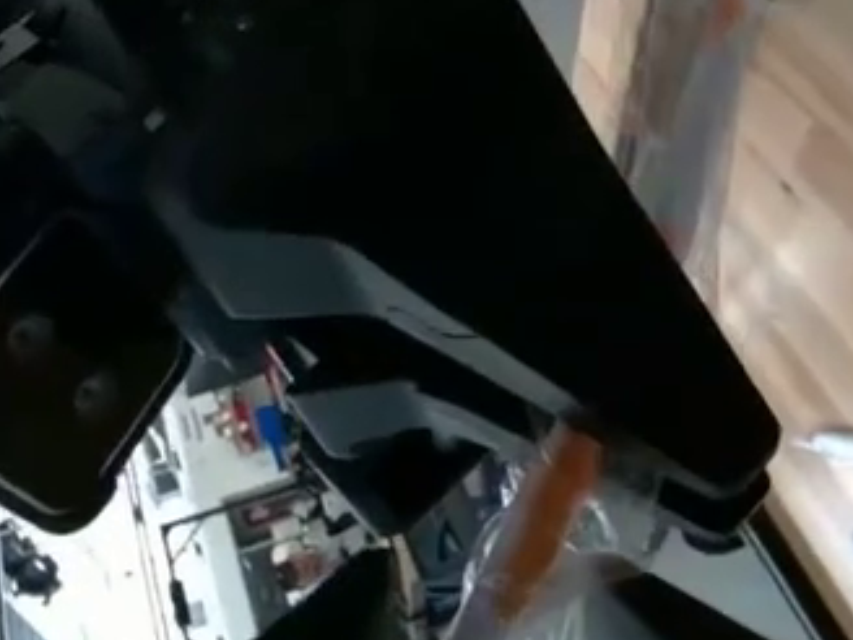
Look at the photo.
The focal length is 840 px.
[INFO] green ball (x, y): not visible
[INFO] TCP lateral offset to the wrapper seen at column 495, row 630 (cm): 0.3 left
